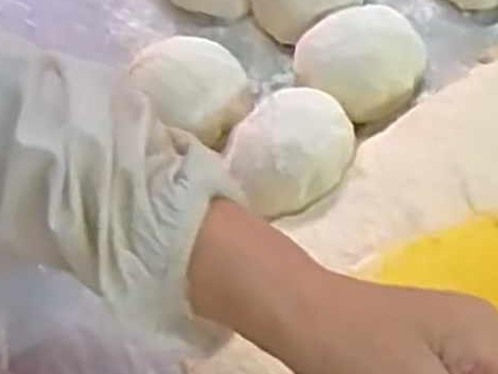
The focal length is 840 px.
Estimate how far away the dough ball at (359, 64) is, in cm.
63.6
